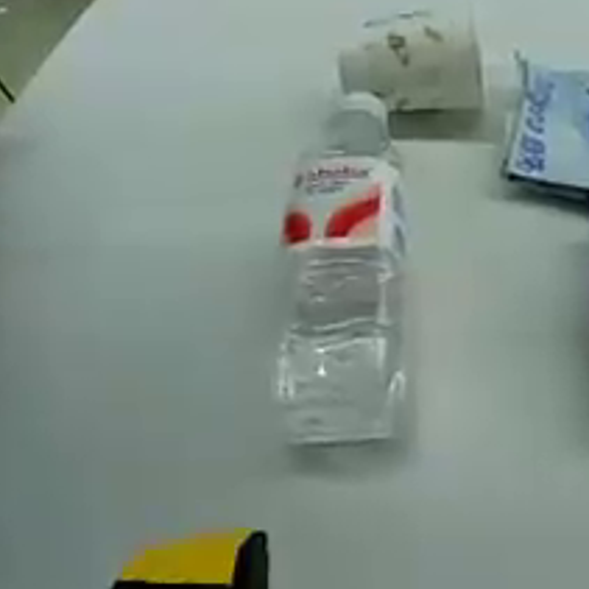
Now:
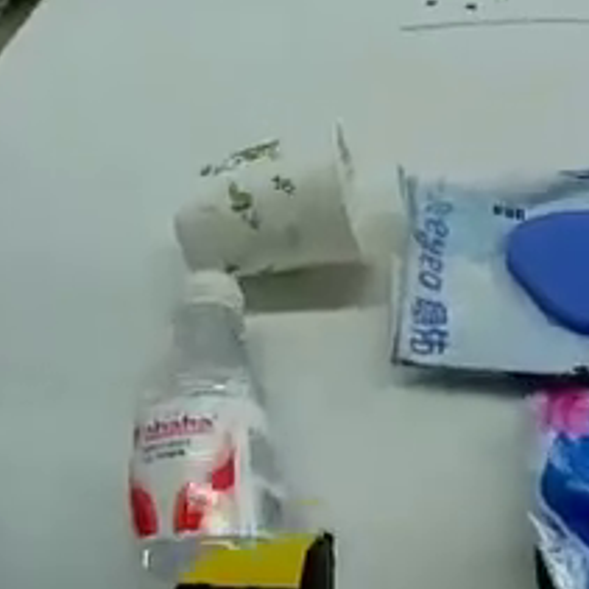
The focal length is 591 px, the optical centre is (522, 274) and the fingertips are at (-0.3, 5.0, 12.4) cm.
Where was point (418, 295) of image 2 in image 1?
[525, 133]
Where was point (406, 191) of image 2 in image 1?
[520, 67]
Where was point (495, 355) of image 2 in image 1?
[581, 179]
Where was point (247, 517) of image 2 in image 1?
[385, 241]
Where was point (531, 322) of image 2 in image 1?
out of view
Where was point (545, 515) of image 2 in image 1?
out of view
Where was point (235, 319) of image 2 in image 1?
[382, 126]
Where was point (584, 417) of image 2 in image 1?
out of view
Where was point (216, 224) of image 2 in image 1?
[373, 58]
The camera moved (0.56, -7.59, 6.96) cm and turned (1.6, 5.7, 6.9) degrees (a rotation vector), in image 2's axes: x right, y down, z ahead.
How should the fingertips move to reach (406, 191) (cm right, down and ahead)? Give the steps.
Match in image 1: (520, 67)
Lens distortion: too large to triangulate
Estimated depth ≈ 28.3 cm
Right of the camera ≈ -5.7 cm
Down from the camera ≈ -4.1 cm
From the fingertips = (right, down, depth) − fingertips = (-5.7, -4.1, 28.3) − (-0.3, 5.0, 12.4) = (-5.4, -9.1, 15.9) cm
Between the fingers? no
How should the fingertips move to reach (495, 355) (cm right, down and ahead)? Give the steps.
Match in image 1: (581, 179)
Lens distortion: small
With the camera's turn undone = (581, 179) rotated by (-1.6, -5.7, -6.9) degrees = (511, 193)
Parallax in y = 193 − 355 = -162 px
Pixels from centre = 193 − 274 = -81 px
Depth = (focal length × move down − pixels from centre × move ahead) / parallax = (591 × (-7.59) − (-81) × 6.96) / (-162) = (-4485.69 − (-563.76)) / (-162) = -3921.93 / (-162) = 24.2 cm
Right of the camera = (x − centre x) × depth / focal length = (495 − 522) × 24.2 / 591 = -1.1 cm
Down from the camera = (y − centre y) × depth / focal length = (355 − 274) × 24.2 / 591 = 3.3 cm
From the fingertips = (right, down, depth) − fingertips = (-1.1, 3.3, 24.2) − (-0.3, 5.0, 12.4) = (-0.8, -1.7, 11.8) cm
Between the fingers? no
